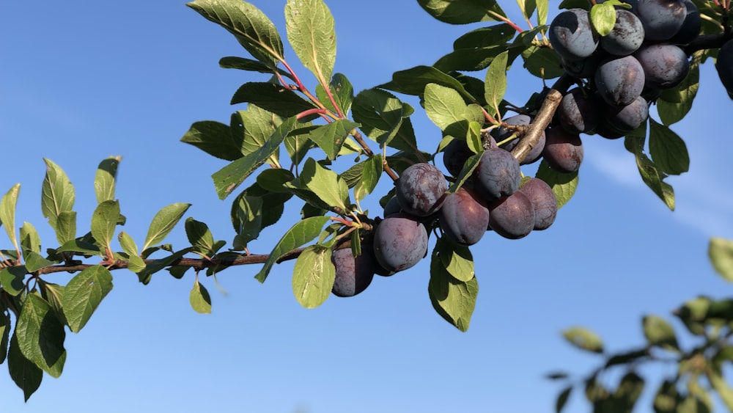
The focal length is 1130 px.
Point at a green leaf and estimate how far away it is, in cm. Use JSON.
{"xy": [422, 79], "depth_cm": 76.7}
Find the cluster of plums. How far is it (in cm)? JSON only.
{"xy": [446, 214], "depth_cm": 73.5}
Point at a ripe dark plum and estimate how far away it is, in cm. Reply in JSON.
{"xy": [399, 242], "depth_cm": 73.4}
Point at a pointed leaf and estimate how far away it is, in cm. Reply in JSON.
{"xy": [250, 161], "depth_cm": 71.8}
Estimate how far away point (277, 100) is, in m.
0.785
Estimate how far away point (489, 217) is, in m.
0.755
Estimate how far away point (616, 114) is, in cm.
80.5
